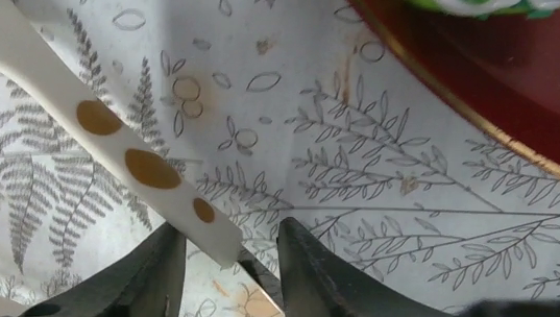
Give the depth of the spot at pixel (212, 238) relative to the camera. (Unit: cm) Tell me briefly.
Estimated at 13 cm.

Work out how far the spot at pixel (110, 225) is from the spot at pixel (212, 238). (Unit: cm) Tell me briefly.
Looks like 5 cm.

Could you estimate how far the spot at pixel (22, 295) is from the camera (cm)? Tell me briefly.
Approximately 18 cm.

how far apart the spot at pixel (363, 81) and the spot at pixel (208, 239)
(Unit: cm) Tell me briefly.
Best guess: 6 cm.

Not the pixel distance, the real one: how far is the spot at pixel (22, 295) from the spot at pixel (301, 235) (cm)? Tell me briefly.
Close to 14 cm.

Would you say the spot at pixel (78, 192) or the spot at pixel (301, 235) is farther from the camera? Answer in a sentence.
It's the spot at pixel (78, 192).

So how far away from us is the spot at pixel (363, 81) in this picture (cm)? Tell me briefly.
About 13 cm.

Looking at this photo, what's the depth of the spot at pixel (208, 239) (cm)? Tell me briefly.
Roughly 13 cm from the viewpoint.

